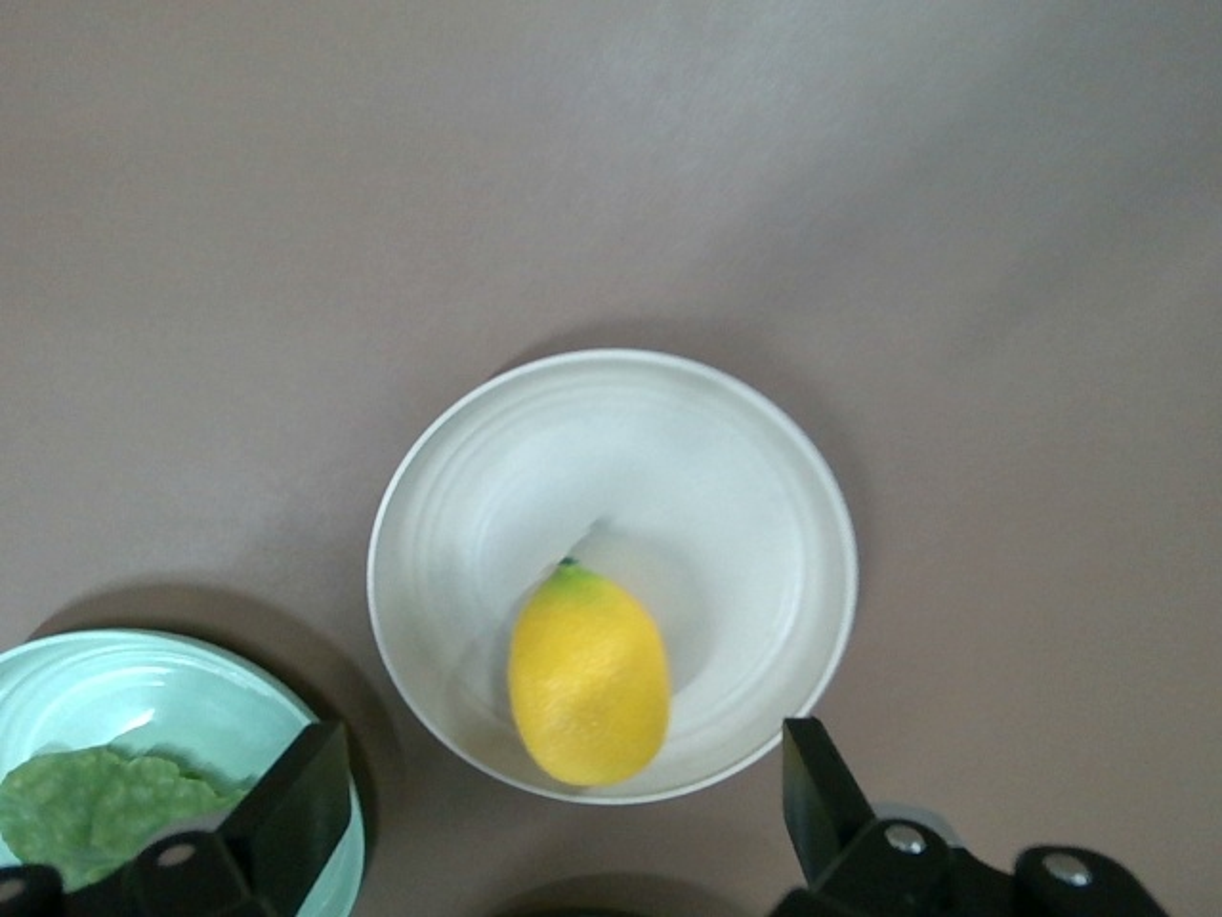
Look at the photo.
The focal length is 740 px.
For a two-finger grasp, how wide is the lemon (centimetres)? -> Approximately 6.4 cm
